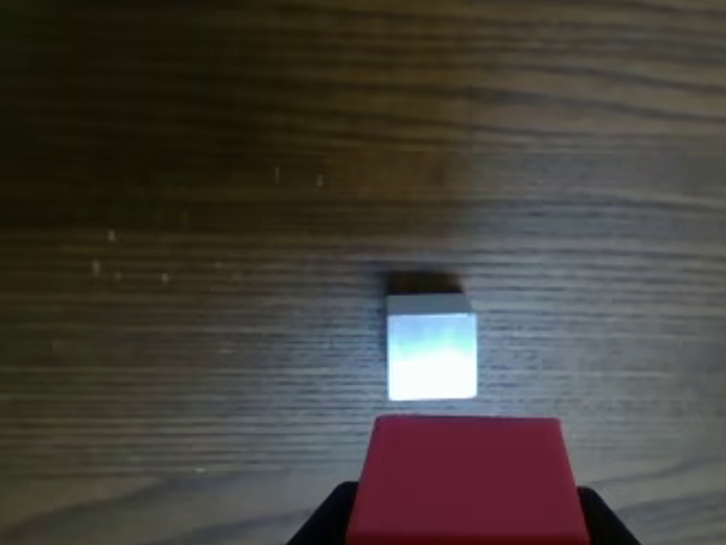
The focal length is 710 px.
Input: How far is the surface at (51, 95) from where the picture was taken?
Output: 0.222 metres.
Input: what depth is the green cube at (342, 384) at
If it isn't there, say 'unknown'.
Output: unknown
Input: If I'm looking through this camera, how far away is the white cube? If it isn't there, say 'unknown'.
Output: 0.208 metres.
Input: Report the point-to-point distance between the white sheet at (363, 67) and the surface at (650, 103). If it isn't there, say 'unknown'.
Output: unknown
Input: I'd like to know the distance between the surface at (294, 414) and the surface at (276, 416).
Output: 0.006 metres.
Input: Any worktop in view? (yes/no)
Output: Yes.
